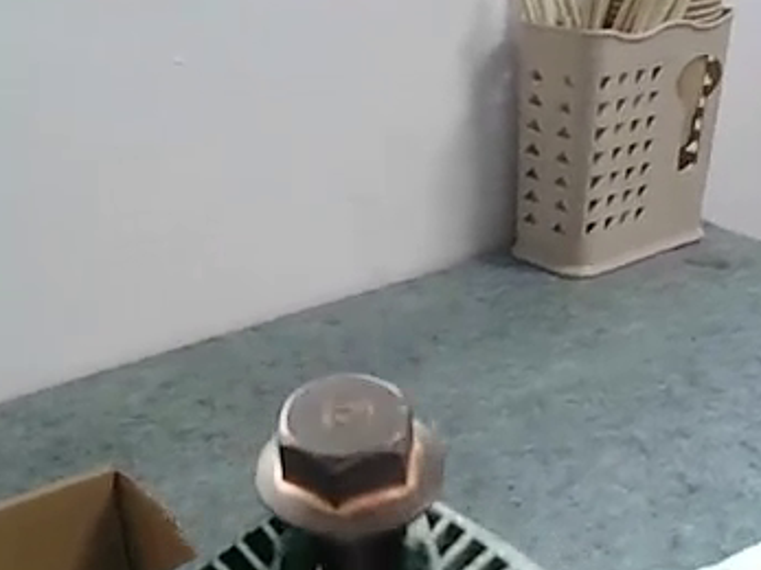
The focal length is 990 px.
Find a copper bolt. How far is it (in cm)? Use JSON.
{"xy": [347, 448], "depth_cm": 10.4}
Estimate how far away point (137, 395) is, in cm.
51.4
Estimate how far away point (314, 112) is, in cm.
55.5
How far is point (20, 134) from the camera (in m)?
0.462
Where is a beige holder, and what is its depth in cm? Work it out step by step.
Location: (617, 121)
Edge pixels: (620, 265), (624, 35)
Apparent span = √((624 - 620)² + (265 - 35)²) = 230 px
Actual span ≈ 15.3 cm
Depth = focal length · actual span / apparent span = 990 · 15.3 / 230 = 65.9 cm
